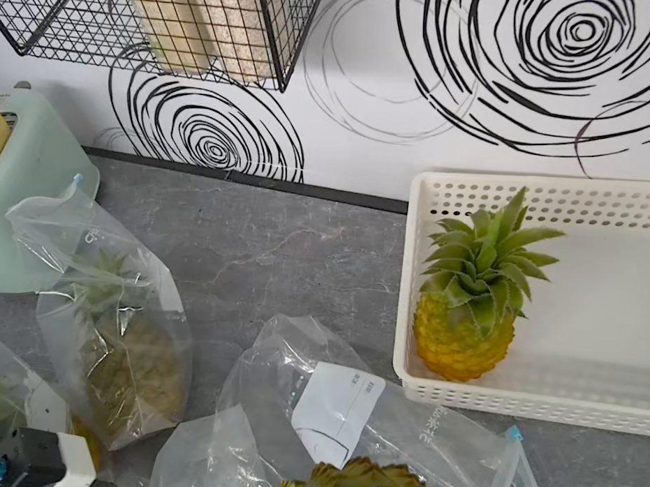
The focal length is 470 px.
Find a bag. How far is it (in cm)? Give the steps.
Pixel: (109, 315)
Opposite edges: (71, 187), (147, 434)
Size in pixels = sqrt((147 - 71)^2 + (434 - 187)^2) = 258 px
True size: about 25.0 cm
Depth = focal length * true size / size in pixels = 470 * 25.0 / 258 = 45.5 cm
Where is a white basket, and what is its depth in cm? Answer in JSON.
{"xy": [648, 344], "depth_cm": 51.1}
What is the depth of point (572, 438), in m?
0.485
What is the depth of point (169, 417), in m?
0.481
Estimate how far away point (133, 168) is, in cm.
77.1
